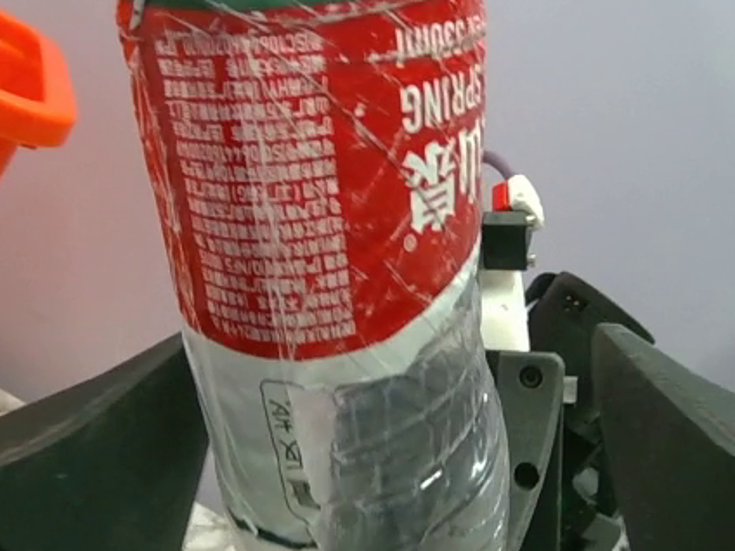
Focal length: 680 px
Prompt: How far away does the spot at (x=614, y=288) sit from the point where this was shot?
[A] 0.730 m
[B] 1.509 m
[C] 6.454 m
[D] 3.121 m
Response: A

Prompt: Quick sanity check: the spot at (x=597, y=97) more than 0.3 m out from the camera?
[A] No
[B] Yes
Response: B

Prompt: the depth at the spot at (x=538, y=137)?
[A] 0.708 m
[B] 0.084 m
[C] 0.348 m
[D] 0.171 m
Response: A

